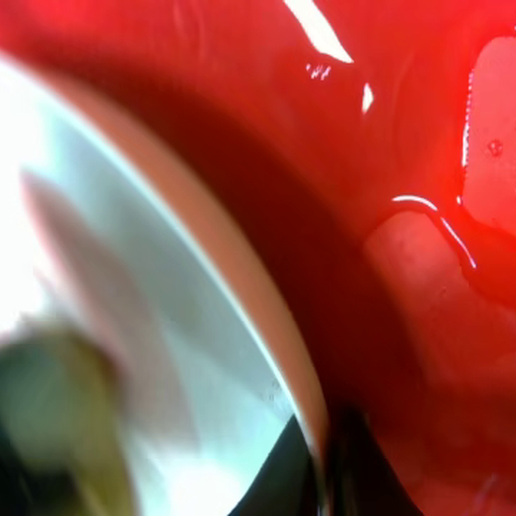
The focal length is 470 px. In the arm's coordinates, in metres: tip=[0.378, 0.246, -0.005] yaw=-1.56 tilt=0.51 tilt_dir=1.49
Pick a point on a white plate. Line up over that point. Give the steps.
White plate: at (42, 212)
Spot straight below the gripper: (331, 420)
Gap right in the picture ~ -0.088 m
Gap up in the picture ~ 0.032 m
Picture right, in the arm's axes = (cos(yaw), sin(yaw)) = (cos(-1.56), sin(-1.56)) = (0.011, -1.000)
Picture up, in the arm's axes = (-sin(yaw), cos(yaw)) = (1.000, 0.011)
Move = gap right * picture right + gap up * picture up = -0.088 * (0.011, -1.000) + 0.032 * (1.000, 0.011) = (0.031, 0.088) m
New position = tip + move = (0.378, 0.246) + (0.031, 0.088) = (0.409, 0.334) m
Length of the move = sqrt(0.031**2 + 0.088**2) = 0.093 m
Already lined up (within 0.02 m)? 0.093 >= 0.02, so no
